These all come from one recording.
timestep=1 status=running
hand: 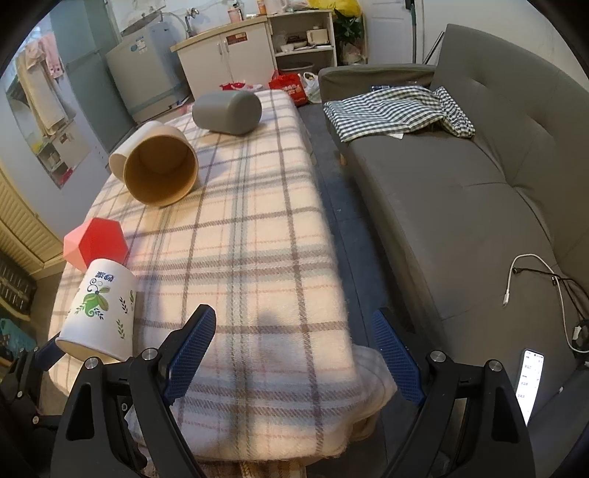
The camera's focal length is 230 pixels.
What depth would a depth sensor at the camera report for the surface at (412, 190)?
0.464 m

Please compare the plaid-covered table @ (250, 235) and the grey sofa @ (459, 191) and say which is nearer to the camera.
the plaid-covered table

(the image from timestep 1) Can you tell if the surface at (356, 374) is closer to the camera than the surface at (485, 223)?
yes

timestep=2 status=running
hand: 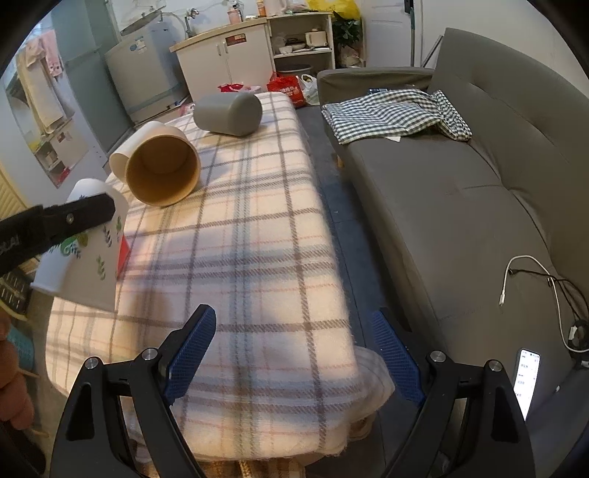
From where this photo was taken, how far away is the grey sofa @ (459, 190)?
0.456 m

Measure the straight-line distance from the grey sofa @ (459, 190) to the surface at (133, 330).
0.678 m

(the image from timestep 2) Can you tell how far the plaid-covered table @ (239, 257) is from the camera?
0.183 m

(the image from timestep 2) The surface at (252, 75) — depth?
1.358 m

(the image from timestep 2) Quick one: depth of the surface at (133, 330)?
0.154 m

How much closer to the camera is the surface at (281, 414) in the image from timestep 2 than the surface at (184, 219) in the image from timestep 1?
0.106 m

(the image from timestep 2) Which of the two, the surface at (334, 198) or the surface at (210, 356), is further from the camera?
the surface at (334, 198)

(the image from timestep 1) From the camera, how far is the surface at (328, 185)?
0.946 m

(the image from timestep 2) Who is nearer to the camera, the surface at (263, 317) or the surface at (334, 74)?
the surface at (263, 317)

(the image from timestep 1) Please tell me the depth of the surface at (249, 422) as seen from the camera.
0.108 m

